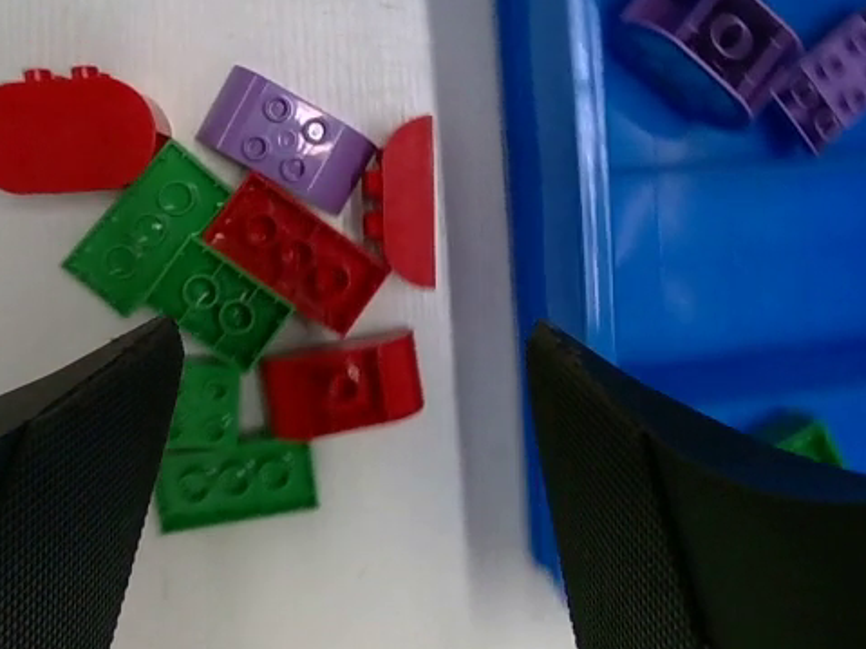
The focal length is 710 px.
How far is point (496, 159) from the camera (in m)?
0.288
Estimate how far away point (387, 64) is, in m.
0.279
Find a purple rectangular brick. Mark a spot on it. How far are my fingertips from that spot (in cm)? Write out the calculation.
Where the fingertips would meet: at (350, 335), depth ≈ 14.9 cm
Purple rectangular brick: at (261, 123), depth ≈ 25.7 cm
Ahead = object depth - fingertip depth = 25.7 - 14.9 = 10.8 cm
Right of the fingertips ≈ -3.7 cm
Down from the fingertips ≈ -6.5 cm
Straight-line distance = √(ahead² + right² + down²) = √(10.8² + (-3.7)² + (-6.5)²) = 13.1 cm
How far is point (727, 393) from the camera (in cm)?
27.8
